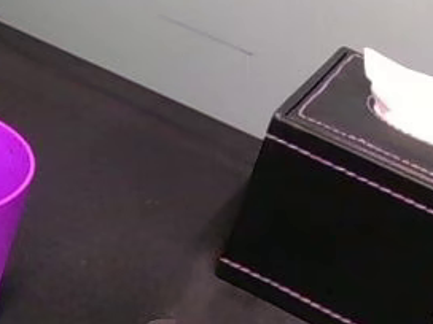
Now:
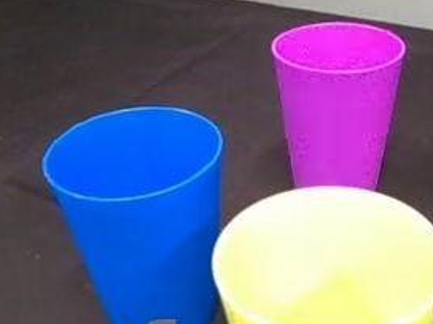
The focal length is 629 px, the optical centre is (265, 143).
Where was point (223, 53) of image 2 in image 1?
out of view
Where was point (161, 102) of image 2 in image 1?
out of view
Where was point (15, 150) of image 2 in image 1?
out of view
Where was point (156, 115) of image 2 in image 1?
out of view
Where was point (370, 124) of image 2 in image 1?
out of view
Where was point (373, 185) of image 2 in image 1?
out of view
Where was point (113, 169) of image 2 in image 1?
out of view
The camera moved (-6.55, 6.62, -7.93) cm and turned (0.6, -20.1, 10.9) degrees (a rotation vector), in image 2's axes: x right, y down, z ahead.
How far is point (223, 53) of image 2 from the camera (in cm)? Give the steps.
Match in image 1: out of view, so can't triangulate
Depth ~ 51.3 cm
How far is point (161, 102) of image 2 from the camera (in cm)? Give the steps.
Match in image 1: out of view, so can't triangulate
Depth ~ 44.0 cm
